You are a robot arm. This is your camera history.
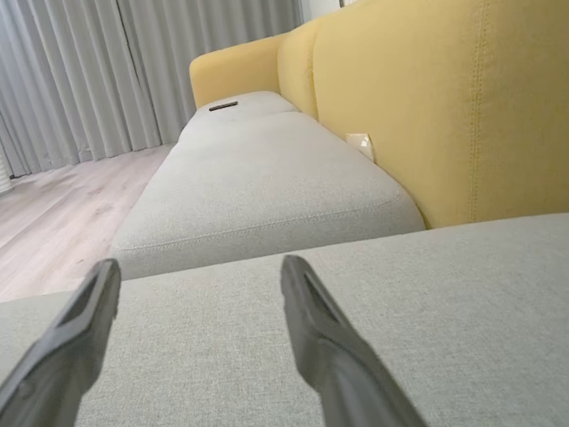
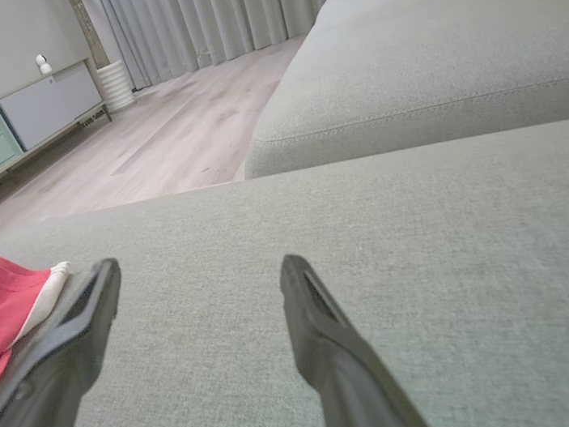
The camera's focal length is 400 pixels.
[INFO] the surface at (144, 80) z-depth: 3.88 m
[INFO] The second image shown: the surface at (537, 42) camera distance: 0.55 m
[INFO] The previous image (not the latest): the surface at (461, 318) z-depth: 0.33 m
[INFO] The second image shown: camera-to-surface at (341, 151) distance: 0.56 m
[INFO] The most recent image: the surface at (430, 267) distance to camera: 0.21 m
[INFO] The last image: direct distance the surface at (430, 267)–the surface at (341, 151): 0.37 m
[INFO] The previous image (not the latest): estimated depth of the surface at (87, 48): 3.36 m
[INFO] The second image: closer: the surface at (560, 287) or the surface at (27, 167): the surface at (560, 287)
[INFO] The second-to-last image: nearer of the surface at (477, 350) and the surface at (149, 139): the surface at (477, 350)
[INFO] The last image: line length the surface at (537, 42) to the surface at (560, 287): 0.47 m
